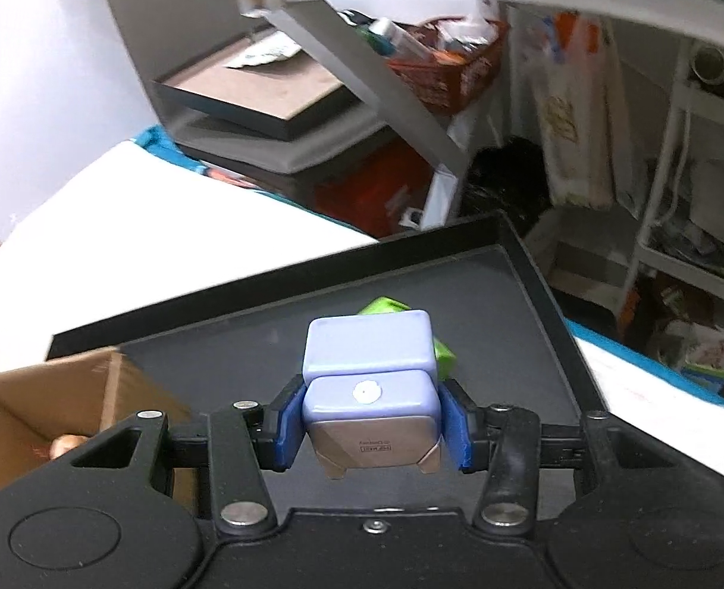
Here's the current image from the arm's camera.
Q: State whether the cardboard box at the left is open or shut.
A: open
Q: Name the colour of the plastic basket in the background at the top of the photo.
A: red
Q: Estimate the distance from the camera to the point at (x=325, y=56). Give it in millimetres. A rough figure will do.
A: 379 mm, roughly.
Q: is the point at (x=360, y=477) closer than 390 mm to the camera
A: Yes
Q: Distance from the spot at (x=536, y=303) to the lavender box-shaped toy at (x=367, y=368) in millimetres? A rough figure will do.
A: About 194 mm.
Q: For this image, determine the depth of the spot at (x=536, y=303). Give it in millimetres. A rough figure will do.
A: That's 277 mm.
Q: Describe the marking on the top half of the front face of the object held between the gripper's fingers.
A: a small white round spot
